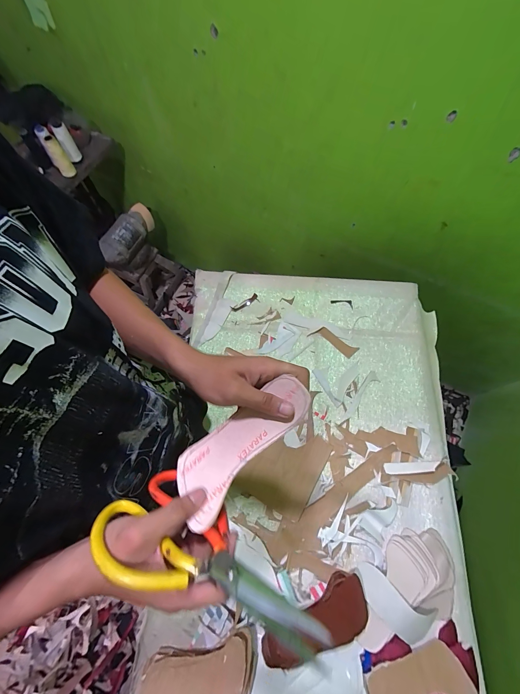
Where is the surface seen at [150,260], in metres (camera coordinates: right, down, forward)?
(-0.513, -0.403, 1.340)

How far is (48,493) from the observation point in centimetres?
23.1

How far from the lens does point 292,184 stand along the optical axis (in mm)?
922

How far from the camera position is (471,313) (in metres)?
1.01

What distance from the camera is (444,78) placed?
1.671ft

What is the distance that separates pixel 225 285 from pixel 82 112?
883 mm

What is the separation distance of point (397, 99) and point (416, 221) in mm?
344

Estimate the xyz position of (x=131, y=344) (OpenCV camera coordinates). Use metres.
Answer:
(-0.162, -0.003, 0.361)

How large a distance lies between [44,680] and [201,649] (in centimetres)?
108.2

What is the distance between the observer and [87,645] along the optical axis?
1071 millimetres

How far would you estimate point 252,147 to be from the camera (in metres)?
0.87

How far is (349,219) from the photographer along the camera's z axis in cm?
94.3

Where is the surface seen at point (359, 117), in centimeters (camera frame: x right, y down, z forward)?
(22.1, -51.1, 63.8)

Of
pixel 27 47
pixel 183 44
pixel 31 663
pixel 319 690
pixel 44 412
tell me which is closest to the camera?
pixel 44 412

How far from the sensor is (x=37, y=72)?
941 mm

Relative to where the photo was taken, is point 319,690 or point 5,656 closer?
point 319,690

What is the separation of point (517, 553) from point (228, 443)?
120.7 centimetres

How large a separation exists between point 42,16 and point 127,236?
1.940ft

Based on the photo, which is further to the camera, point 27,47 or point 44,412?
point 27,47

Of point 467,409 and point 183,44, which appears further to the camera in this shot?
point 467,409

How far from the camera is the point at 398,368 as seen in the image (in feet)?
2.31

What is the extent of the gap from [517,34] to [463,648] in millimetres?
1011

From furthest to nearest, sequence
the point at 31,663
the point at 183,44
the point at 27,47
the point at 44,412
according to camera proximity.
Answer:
the point at 31,663, the point at 27,47, the point at 183,44, the point at 44,412
